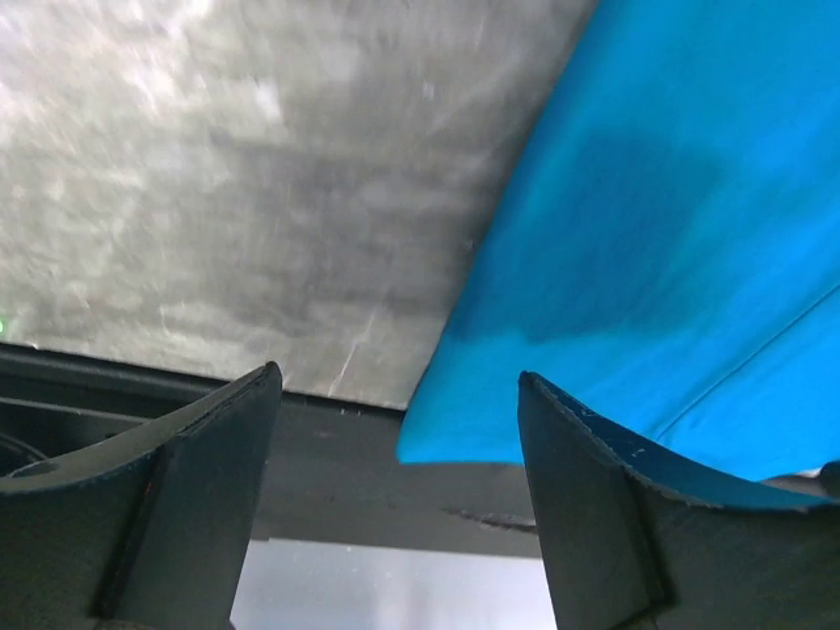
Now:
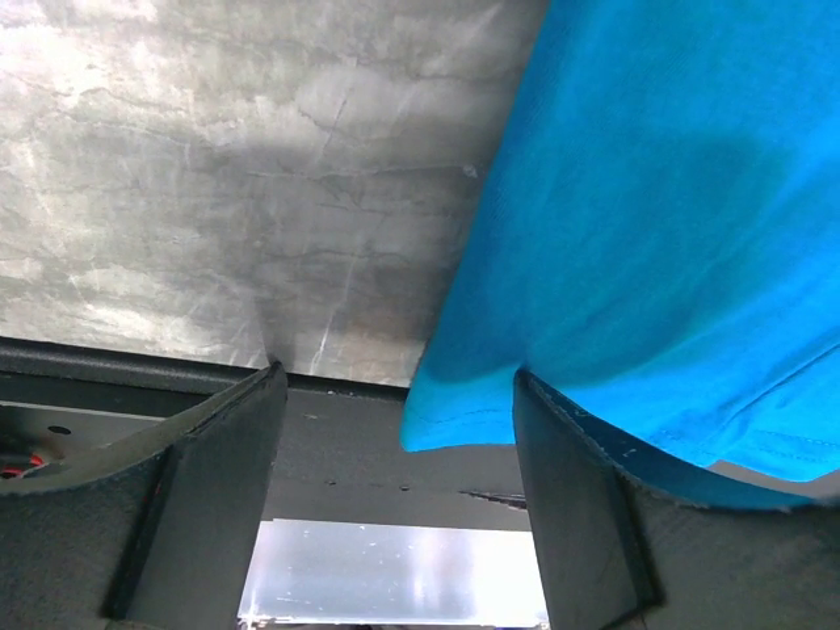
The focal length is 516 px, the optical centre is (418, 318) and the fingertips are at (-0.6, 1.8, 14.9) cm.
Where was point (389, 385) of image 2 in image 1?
[390, 407]
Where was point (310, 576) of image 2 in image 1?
[292, 607]
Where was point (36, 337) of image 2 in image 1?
[113, 357]
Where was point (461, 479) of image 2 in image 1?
[443, 497]
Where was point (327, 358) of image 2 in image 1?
[344, 382]
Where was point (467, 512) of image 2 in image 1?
[445, 532]
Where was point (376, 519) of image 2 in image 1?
[363, 539]
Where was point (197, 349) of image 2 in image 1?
[242, 371]
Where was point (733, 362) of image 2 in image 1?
[663, 382]
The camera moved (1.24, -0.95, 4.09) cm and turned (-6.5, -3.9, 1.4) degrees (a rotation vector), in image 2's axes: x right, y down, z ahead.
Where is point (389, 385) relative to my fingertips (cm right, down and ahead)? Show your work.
In image 1: (390, 407)
Lens distortion: small
With the camera's turn undone = (390, 407) rotated by (6.5, 3.9, -1.4) degrees = (427, 348)
Parallax in x = 427 - 389 = 38 px
Pixels from centre = 427 - 418 = 9 px
Depth = (focal length * move right - pixels from centre * move ahead) / parallax = (516 * 1.24 - 9 * 4.09) / 38 = (639.84 - 36.81) / 38 = 603.03 / 38 = 15.9 cm
Right of the camera = (x - centre x) * depth / focal length = (389 - 418) * 15.9 / 516 = -0.9 cm
Down from the camera = (y - centre y) * depth / focal length = (385 - 318) * 15.9 / 516 = 2.1 cm
Offset = (right, down, depth) - fingertips = (-0.9, 2.1, 15.9) - (-0.6, 1.8, 14.9) = (-0.3, 0.3, 1.0) cm
Between the fingers? yes
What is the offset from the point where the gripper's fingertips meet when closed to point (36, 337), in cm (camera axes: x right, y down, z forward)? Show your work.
In image 1: (113, 357)
Lens distortion: small
With the camera's turn undone = (113, 357) rotated by (6.5, 3.9, -1.4) degrees = (160, 305)
Parallax in x = 160 - 36 = 124 px
Pixels from centre = 160 - 418 = -258 px
Depth = (focal length * move right - pixels from centre * move ahead) / parallax = (516 * 1.24 - (-258) * 4.09) / 124 = (639.84 - (-1055.22)) / 124 = 1695.06 / 124 = 13.7 cm
Right of the camera ≈ -10.3 cm
Down from the camera ≈ 0.5 cm
Offset = (right, down, depth) - fingertips = (-10.3, 0.5, 13.7) - (-0.6, 1.8, 14.9) = (-9.7, -1.3, -1.2) cm
Between the fingers? no
